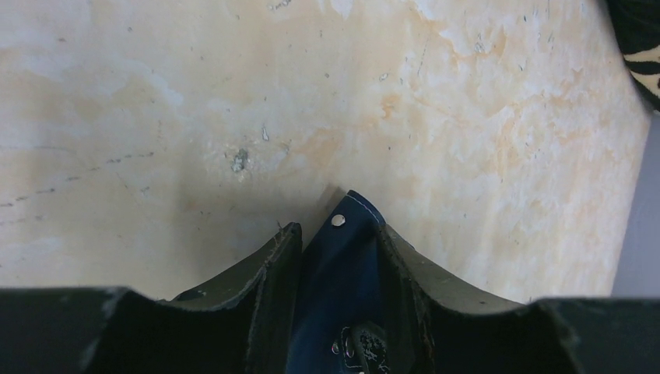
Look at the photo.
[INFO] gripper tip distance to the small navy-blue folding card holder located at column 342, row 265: 0.016 m
